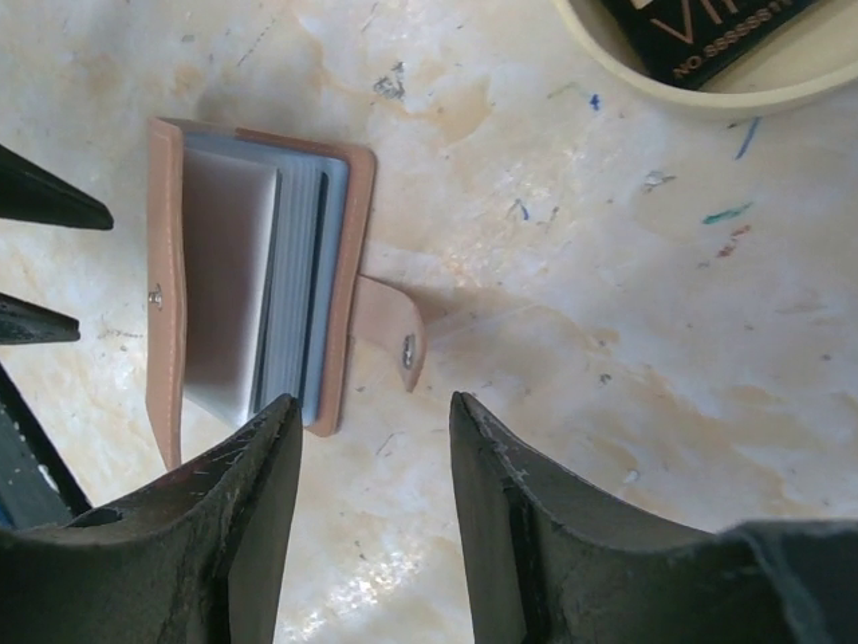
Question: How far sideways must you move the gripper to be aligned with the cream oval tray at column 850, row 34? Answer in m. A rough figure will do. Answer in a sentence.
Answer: Compared with the fingertips, the cream oval tray sits off to the side by 0.11 metres right.

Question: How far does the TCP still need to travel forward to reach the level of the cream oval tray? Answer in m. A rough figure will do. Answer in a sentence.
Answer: The axial distance from the jaws to the cream oval tray is 0.05 metres.

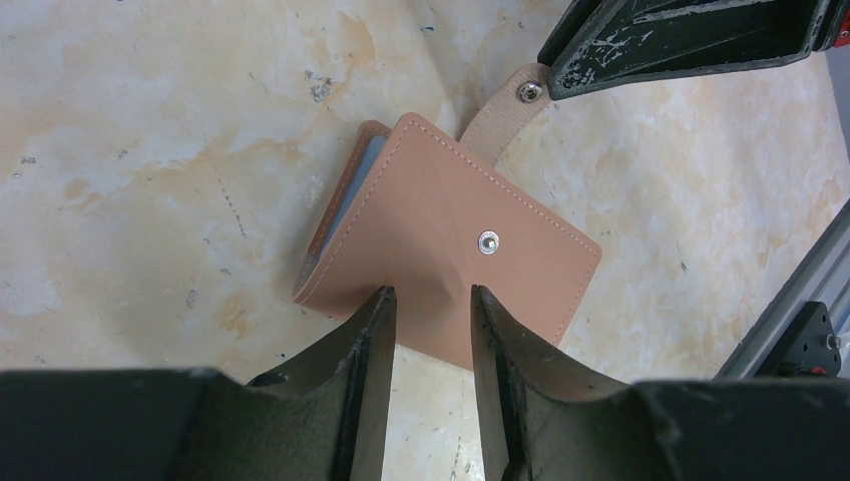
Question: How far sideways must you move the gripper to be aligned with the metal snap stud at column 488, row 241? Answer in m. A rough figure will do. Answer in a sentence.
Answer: Compared with the fingertips, the metal snap stud at column 488, row 241 sits off to the side by 0.02 metres right.

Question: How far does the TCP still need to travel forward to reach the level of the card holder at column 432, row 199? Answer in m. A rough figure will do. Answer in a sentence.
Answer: The axial distance from the jaws to the card holder is 0.03 metres.

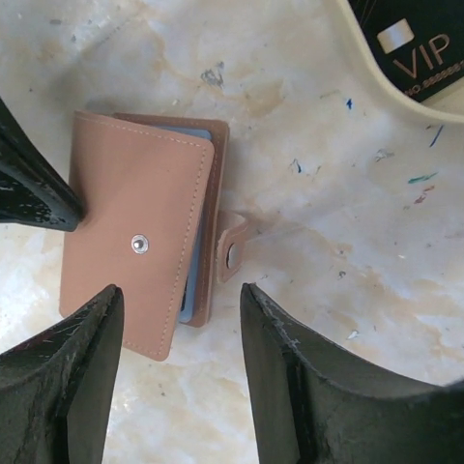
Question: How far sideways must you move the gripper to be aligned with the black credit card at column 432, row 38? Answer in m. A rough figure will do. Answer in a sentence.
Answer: Compared with the fingertips, the black credit card at column 432, row 38 sits off to the side by 0.10 metres right.

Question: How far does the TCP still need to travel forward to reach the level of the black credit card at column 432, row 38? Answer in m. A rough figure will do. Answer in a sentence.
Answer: The axial distance from the jaws to the black credit card at column 432, row 38 is 0.08 metres.

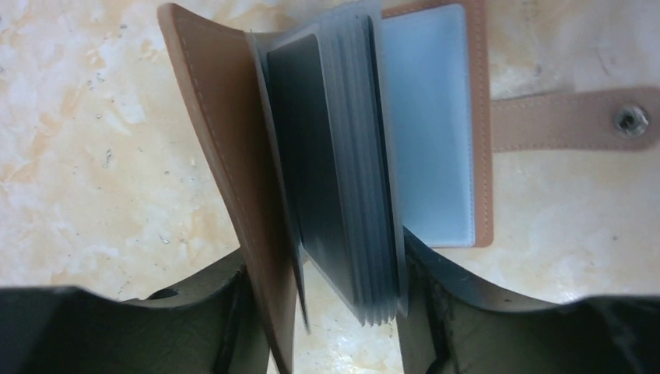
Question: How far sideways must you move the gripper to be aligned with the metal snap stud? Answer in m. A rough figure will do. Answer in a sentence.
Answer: Compared with the fingertips, the metal snap stud sits off to the side by 0.12 metres right.

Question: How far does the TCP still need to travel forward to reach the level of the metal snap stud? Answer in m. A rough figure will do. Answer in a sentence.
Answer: The axial distance from the jaws to the metal snap stud is 0.02 metres.

